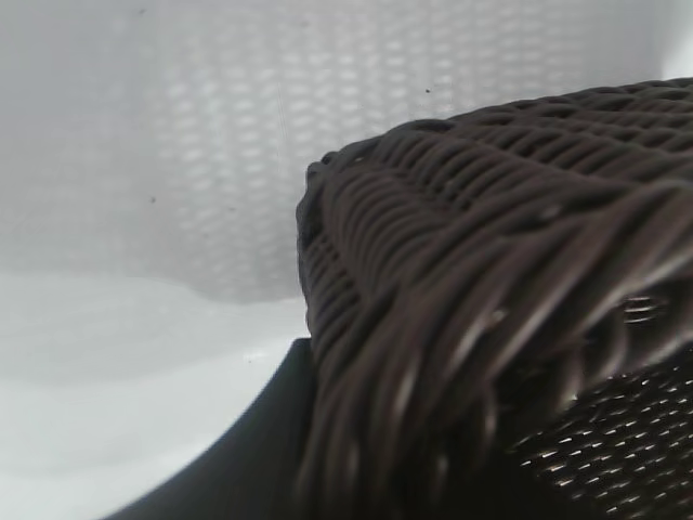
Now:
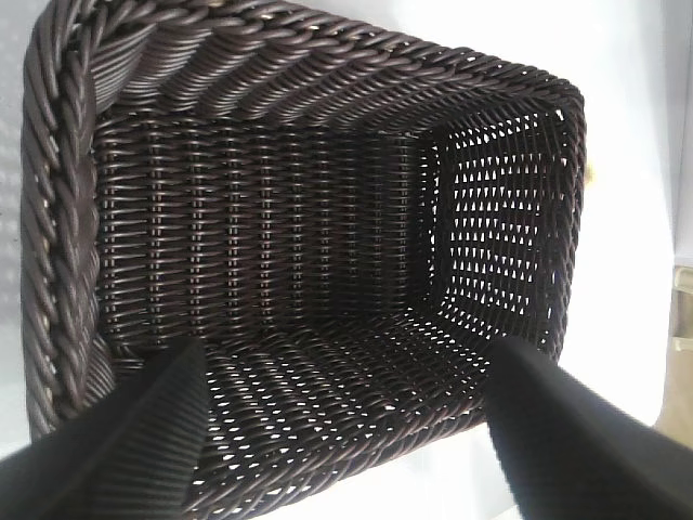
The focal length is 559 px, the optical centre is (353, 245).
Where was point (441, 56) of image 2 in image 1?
out of view
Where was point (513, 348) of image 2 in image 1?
on the gripper
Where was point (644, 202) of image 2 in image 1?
out of view
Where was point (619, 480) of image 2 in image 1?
on the gripper
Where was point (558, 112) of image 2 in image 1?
out of view
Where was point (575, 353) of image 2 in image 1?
out of view
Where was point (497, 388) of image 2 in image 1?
on the gripper
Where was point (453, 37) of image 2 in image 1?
out of view
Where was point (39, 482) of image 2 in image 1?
on the gripper
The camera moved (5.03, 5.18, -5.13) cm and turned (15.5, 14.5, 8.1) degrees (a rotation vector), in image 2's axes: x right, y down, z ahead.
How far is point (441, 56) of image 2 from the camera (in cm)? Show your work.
In image 1: out of view, so can't triangulate
Depth by eye ≈ 23.6 cm
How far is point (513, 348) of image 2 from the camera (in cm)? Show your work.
In image 1: it moves with the camera, so can't triangulate
Depth by eye ≈ 11.4 cm
